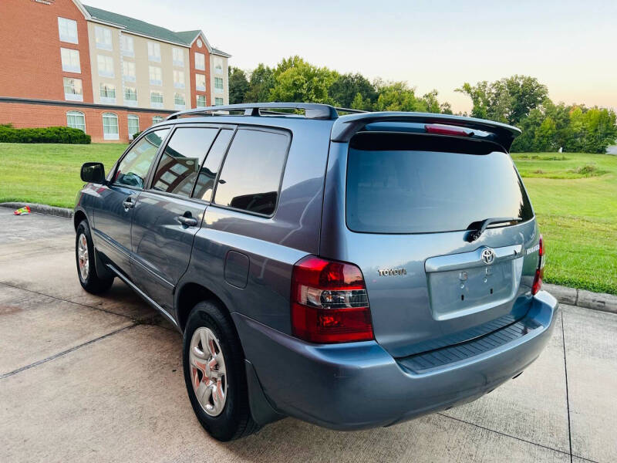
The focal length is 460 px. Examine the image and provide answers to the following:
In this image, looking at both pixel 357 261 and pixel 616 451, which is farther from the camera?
pixel 616 451

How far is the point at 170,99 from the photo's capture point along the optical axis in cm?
5588

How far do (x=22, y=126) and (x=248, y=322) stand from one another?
48.2 metres

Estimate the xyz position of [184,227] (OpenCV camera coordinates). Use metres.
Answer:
(-0.78, -0.03, 2.87)

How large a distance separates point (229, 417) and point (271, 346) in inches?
23.9

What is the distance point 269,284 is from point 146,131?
2.54 meters

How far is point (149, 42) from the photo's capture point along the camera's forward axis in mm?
52125

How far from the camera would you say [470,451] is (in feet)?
8.57

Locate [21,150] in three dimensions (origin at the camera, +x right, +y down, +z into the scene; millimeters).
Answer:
(-18005, -5113, 28641)

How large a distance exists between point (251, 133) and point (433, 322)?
146 cm

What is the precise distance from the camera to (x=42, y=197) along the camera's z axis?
11734 mm

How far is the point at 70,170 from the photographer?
2164 centimetres

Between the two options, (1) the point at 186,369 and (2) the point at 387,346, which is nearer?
(2) the point at 387,346

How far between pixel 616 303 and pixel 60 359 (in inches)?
211

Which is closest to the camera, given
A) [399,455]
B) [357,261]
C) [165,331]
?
[357,261]

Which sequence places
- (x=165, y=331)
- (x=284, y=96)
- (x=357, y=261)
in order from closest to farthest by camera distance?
(x=357, y=261) < (x=165, y=331) < (x=284, y=96)

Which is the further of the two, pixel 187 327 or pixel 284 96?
pixel 284 96

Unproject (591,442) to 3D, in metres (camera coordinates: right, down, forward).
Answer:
(1.70, 1.27, 2.74)

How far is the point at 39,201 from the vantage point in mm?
10945

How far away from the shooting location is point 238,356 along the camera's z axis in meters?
2.36

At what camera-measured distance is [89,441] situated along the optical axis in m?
2.57

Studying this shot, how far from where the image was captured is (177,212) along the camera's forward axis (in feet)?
9.84

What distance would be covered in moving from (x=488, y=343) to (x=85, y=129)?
51742 millimetres
